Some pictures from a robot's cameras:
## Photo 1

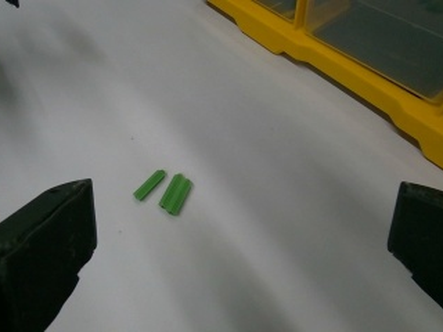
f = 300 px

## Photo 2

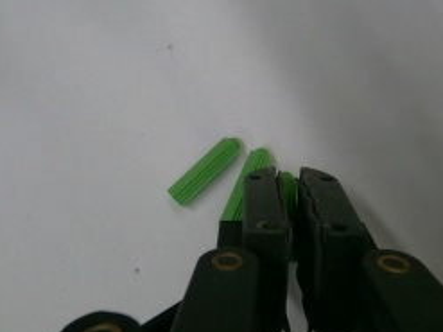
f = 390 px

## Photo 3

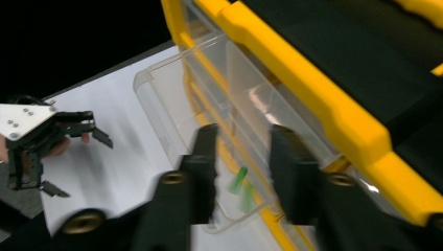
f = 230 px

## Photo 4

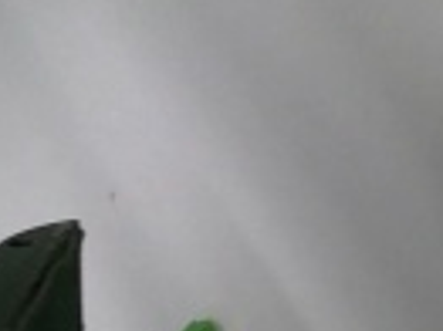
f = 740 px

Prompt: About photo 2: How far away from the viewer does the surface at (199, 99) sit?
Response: Around 5.1 inches.

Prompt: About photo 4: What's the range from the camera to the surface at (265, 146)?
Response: Around 7.4 inches.

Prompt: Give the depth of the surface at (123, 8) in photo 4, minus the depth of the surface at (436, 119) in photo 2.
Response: 3.9 inches.

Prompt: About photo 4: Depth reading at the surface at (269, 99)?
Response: Around 7.6 inches.

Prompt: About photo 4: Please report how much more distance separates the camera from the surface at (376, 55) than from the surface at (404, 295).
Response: Around 1.2 inches.

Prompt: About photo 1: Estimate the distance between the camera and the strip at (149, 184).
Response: Around 7.9 inches.

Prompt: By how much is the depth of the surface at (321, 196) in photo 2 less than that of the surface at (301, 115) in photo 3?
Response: 2.6 inches.

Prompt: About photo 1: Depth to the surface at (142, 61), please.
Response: Around 10.9 inches.

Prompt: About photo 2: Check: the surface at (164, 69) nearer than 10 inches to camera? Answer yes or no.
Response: Yes.

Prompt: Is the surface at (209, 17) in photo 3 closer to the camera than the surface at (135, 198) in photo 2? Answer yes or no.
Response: No.

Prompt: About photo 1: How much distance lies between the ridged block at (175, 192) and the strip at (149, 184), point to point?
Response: Around 0.8 inches.

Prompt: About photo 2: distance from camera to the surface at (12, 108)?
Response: Around 5.5 inches.

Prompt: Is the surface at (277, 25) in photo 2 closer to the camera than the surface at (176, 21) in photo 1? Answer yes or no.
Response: Yes.

